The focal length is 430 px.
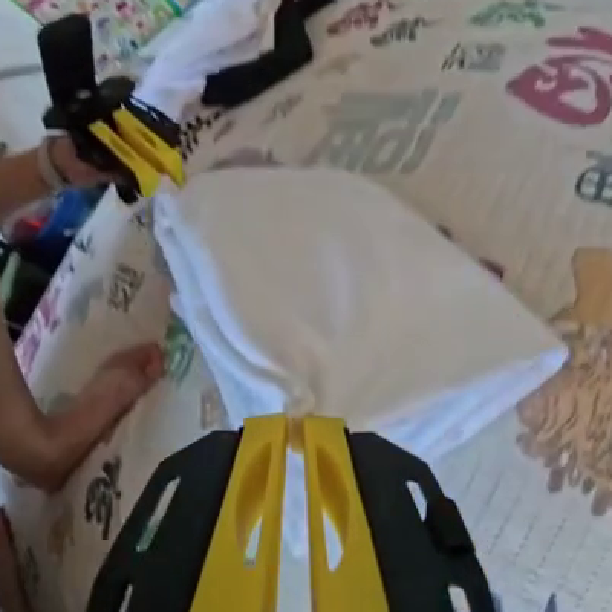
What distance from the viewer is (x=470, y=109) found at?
1.371ft

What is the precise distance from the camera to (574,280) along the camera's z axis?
10.67 inches

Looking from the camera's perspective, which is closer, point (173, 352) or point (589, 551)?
point (589, 551)

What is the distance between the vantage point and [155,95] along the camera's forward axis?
770 mm

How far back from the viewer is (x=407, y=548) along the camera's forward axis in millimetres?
69

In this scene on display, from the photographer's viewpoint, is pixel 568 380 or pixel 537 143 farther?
pixel 537 143

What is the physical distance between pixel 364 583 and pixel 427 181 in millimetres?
380

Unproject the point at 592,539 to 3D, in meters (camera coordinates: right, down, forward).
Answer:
(0.161, 0.116, 0.180)

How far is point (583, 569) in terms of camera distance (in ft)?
0.567

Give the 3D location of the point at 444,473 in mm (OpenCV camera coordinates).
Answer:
(86, 98, 238)

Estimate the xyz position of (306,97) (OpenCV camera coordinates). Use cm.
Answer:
(0.2, -29.9, 59.3)

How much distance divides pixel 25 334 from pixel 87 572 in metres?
0.629

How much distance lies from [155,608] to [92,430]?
50.0 centimetres

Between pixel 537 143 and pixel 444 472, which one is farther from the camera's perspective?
pixel 537 143

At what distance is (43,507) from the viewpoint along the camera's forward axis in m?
0.479

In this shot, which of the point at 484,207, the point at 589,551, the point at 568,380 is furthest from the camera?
the point at 484,207

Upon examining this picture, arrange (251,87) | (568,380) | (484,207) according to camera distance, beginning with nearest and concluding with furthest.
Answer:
(568,380)
(484,207)
(251,87)

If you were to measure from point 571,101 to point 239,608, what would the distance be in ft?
1.574

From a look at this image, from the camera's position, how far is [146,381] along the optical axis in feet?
1.547

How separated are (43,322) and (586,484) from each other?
0.875m

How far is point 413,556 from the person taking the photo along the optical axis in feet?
0.222

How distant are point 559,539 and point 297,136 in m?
0.511

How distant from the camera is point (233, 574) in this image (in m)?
0.064
